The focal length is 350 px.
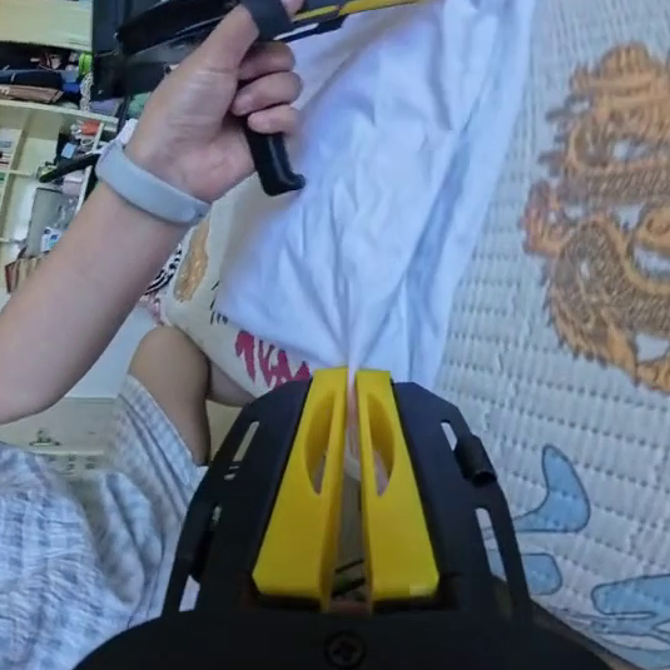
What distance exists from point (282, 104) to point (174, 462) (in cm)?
38.9

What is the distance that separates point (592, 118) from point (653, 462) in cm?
12.3

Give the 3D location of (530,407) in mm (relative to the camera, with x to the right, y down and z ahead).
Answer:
(68, 24, 108)

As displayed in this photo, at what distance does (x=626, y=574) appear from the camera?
0.07 metres

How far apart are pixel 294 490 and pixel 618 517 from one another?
97mm

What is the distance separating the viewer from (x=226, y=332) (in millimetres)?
358

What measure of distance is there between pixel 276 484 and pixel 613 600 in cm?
11.2

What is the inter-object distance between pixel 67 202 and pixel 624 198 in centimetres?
239.6

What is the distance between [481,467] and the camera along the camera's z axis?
75mm

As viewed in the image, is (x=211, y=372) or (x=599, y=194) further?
(x=211, y=372)

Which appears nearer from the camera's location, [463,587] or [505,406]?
[463,587]

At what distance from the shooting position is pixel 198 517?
67 millimetres

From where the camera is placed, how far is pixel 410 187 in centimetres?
14.2

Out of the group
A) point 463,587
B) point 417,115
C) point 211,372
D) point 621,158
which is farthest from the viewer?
point 211,372

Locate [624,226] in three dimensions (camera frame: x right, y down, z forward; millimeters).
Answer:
(93, -39, 89)

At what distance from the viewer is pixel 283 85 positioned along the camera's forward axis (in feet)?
0.52

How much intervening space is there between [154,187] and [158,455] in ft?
1.09

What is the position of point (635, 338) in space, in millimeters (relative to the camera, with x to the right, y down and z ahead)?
(91, -2, 83)

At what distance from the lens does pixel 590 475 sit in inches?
3.40

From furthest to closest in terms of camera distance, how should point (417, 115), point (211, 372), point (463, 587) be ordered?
point (211, 372)
point (417, 115)
point (463, 587)

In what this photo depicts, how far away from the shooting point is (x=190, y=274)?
1.670 feet

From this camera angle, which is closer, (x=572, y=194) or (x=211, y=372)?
(x=572, y=194)

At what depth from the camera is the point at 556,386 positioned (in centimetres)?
10.2
